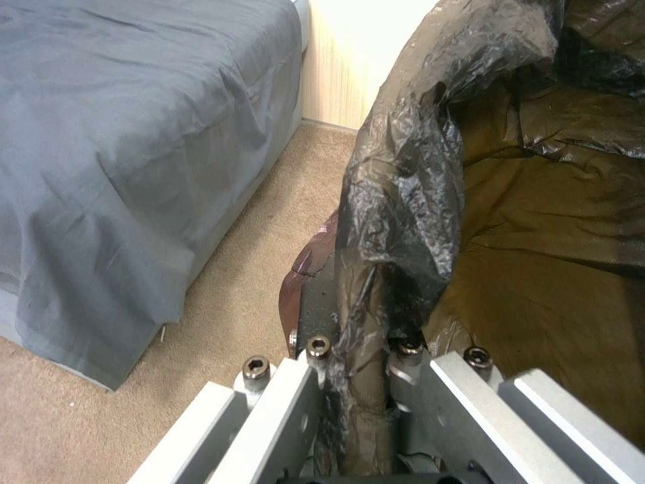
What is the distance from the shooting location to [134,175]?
0.376 m

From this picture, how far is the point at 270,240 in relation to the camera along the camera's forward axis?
2.289 ft

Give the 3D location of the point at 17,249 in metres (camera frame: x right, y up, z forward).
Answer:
(-0.281, -0.001, 0.304)

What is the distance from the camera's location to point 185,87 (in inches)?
18.30

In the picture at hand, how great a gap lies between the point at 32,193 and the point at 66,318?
3.71 inches

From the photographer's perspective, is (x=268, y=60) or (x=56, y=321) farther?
(x=268, y=60)

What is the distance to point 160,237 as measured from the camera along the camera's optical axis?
41.7cm

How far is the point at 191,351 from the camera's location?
545 millimetres

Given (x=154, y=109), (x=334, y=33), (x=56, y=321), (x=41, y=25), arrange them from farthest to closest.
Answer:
(x=334, y=33) → (x=41, y=25) → (x=154, y=109) → (x=56, y=321)

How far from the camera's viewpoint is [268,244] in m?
0.692

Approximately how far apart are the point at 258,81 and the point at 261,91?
1.6 centimetres

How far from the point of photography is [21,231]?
0.977 ft

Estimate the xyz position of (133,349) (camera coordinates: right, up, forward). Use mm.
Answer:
(-226, -92, 396)

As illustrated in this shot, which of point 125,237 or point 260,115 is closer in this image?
point 125,237

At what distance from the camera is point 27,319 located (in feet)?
0.994

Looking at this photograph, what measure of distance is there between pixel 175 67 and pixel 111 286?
0.269 m

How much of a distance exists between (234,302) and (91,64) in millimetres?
351

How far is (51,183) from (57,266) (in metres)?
0.061

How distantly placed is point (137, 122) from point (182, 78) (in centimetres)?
10.5

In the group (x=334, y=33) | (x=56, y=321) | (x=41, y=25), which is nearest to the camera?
(x=56, y=321)

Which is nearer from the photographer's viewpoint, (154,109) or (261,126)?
(154,109)

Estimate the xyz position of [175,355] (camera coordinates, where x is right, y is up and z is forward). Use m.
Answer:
(-0.238, -0.132, 0.538)

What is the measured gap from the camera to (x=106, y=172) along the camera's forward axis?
35.0 cm
